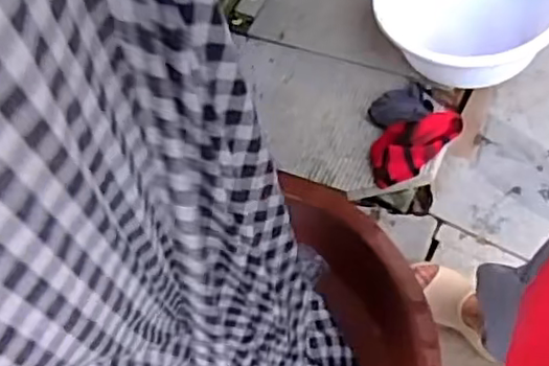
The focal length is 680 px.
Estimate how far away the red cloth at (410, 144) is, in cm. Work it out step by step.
Edge pixels: (369, 162), (462, 129)
Real size ≈ 19.2 cm
Apparent size = √((462 - 369)² + (162 - 129)²) = 99 px
Depth = focal length · real size / apparent size = 680 · 19.2 / 99 = 131.9 cm
